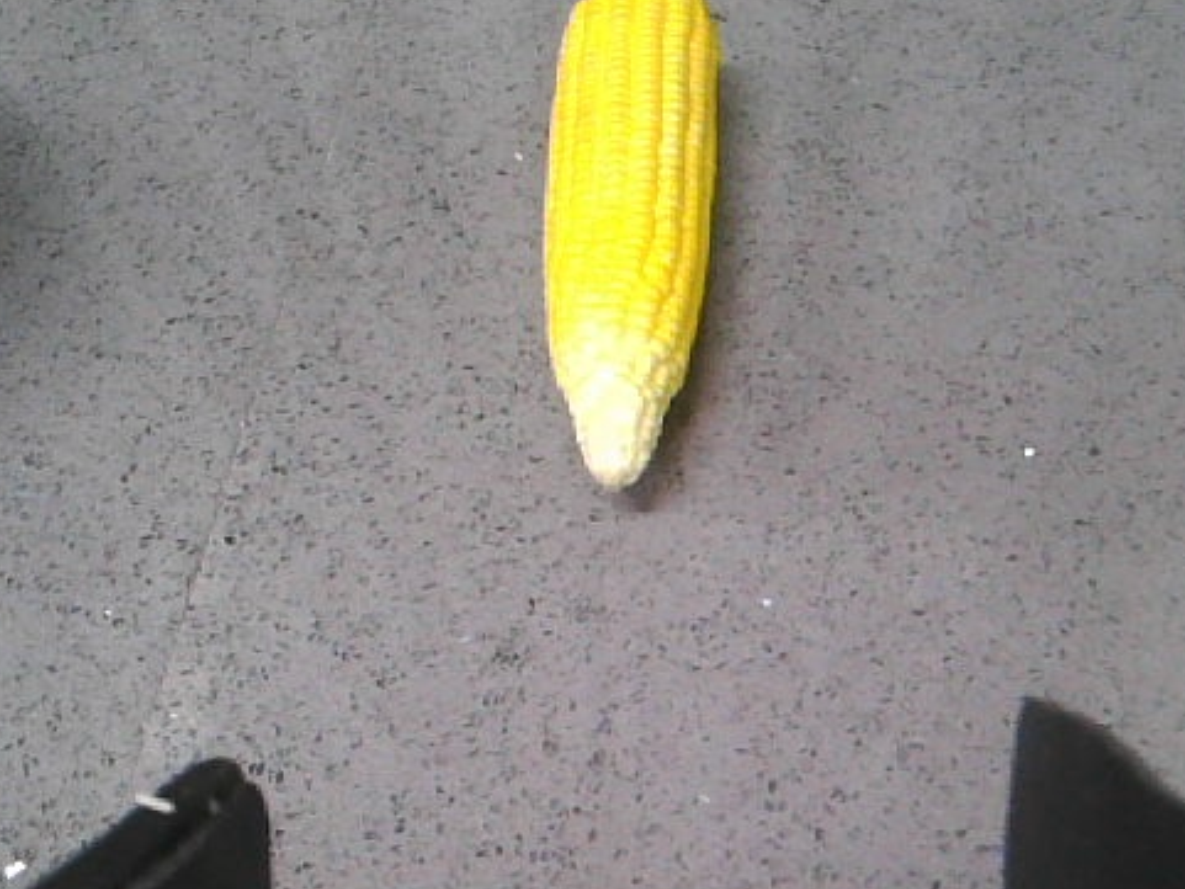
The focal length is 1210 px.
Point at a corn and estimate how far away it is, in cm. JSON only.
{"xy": [634, 134], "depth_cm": 34.2}
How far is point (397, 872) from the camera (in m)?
0.273
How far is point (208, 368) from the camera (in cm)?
35.5
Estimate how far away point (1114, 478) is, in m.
0.327
